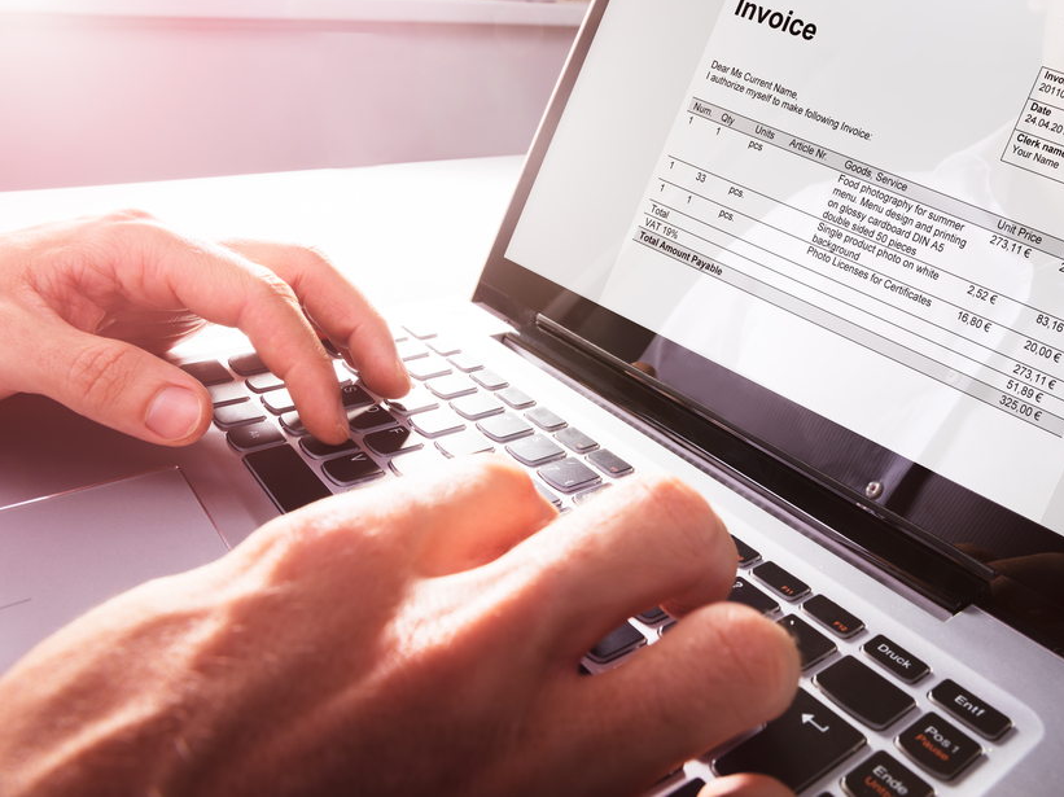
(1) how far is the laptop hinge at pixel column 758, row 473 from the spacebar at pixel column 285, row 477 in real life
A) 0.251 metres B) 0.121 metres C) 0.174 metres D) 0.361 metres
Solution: B
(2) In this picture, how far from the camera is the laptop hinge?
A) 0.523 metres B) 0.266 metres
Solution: B
